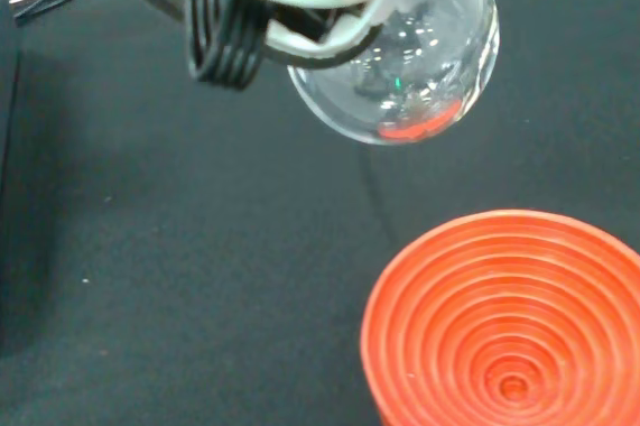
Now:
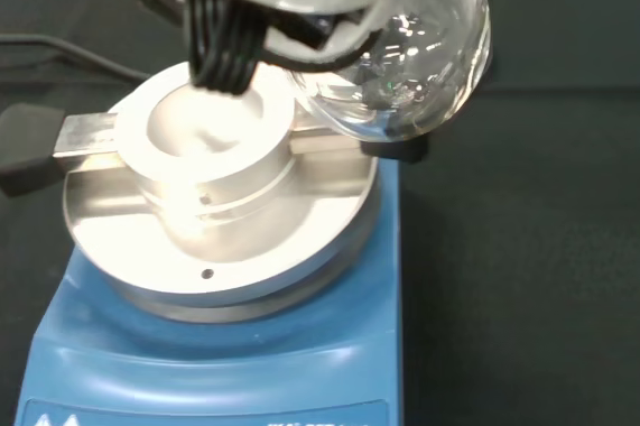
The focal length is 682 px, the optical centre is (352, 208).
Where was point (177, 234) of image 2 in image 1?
out of view
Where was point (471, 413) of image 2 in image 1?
[82, 177]
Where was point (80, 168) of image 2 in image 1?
out of view
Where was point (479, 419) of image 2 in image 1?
[88, 179]
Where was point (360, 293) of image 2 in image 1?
out of view
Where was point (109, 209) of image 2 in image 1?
out of view
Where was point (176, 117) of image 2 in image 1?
out of view
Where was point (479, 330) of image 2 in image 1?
[95, 122]
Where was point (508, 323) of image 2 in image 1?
[121, 111]
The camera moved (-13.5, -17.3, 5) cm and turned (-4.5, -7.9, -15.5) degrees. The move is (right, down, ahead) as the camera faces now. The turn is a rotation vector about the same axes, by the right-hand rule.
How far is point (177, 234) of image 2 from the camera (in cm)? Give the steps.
Match in image 1: out of view, so can't triangulate
Depth ≈ 29.3 cm
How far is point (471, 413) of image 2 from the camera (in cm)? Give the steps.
Match in image 1: (82, 177)
Lens distortion: small
Without the rotation = (82, 177) rotated by (4.5, 7.9, 15.5) degrees = (207, 69)
Disparity in y = 69 - 413 = -344 px
Pixels from centre = 69 - 208 = -139 px
Depth = (focal length × move down - pixels from centre × move ahead) / disparity = (682 × (-17.3) - (-139) × 5) / (-344) = (-11798.6 - (-695)) / (-344) = -11103.6 / (-344) = 32.3 cm
